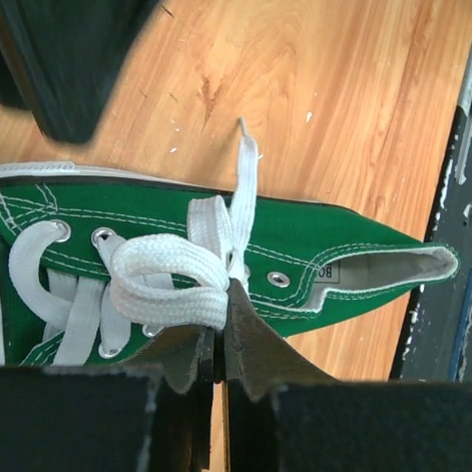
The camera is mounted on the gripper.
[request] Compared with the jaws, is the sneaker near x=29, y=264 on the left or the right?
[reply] Left
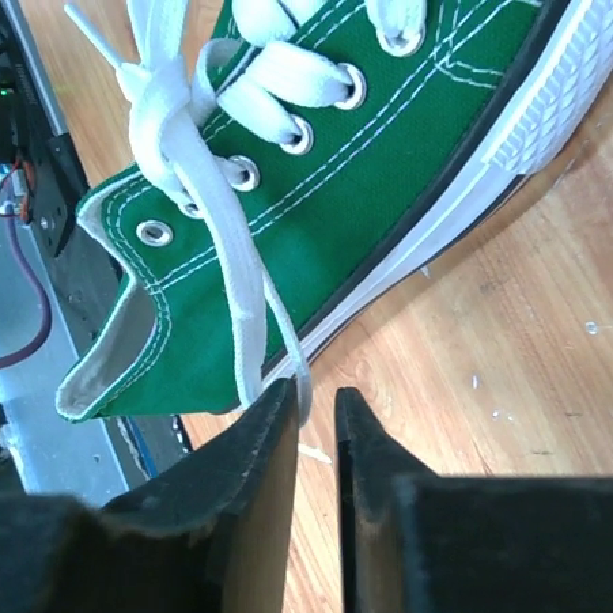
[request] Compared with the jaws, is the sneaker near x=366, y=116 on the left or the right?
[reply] Right
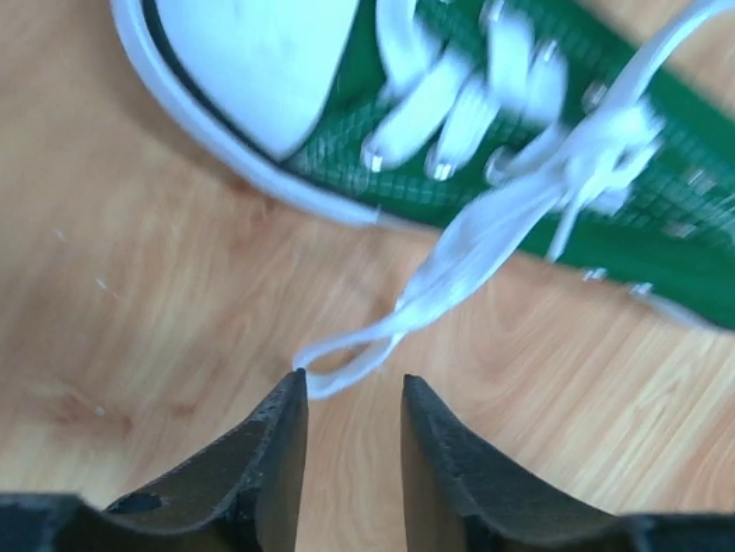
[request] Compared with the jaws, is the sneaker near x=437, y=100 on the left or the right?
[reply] Right
